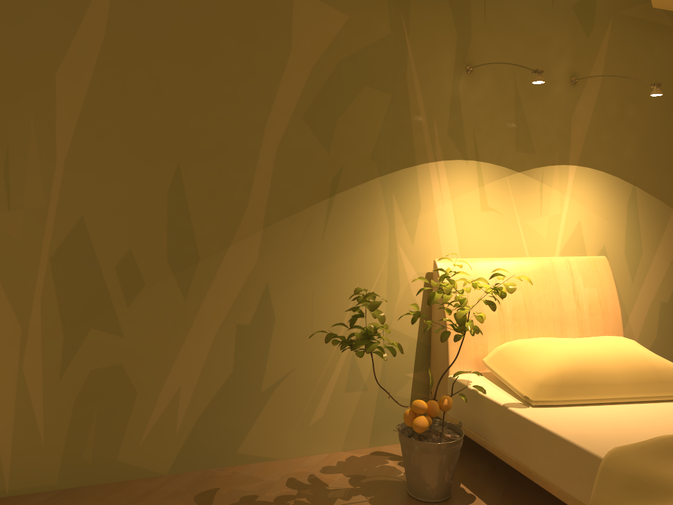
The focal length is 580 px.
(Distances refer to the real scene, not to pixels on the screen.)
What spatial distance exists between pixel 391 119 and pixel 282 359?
3.89 ft

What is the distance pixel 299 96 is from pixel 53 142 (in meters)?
0.99

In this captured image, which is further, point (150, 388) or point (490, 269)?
point (490, 269)

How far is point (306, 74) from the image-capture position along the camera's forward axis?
8.23ft

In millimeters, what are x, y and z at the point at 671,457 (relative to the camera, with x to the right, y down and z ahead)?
(953, 583, 1659)

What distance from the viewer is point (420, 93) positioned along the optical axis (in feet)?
8.84

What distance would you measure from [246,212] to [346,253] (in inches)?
19.2

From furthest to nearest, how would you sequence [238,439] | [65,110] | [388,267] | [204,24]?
[388,267] > [238,439] > [204,24] > [65,110]

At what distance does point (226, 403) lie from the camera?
250 cm

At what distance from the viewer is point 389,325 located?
2734 millimetres

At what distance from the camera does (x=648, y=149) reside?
3182 millimetres

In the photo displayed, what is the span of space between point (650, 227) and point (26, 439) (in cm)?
322

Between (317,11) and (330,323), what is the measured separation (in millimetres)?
1361

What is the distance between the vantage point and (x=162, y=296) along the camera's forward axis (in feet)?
7.79

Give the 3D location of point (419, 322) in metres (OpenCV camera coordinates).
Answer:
(0.40, 0.33, 2.79)

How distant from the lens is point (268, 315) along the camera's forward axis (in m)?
2.53

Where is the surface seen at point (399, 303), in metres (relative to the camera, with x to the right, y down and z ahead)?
(0.30, 0.24, 2.74)

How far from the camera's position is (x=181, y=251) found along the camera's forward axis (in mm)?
2388

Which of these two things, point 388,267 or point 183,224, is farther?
point 388,267

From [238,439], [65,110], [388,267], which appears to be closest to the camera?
[65,110]

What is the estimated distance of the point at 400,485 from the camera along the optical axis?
238 centimetres

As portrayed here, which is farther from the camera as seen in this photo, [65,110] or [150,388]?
[150,388]

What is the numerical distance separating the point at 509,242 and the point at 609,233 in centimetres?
64
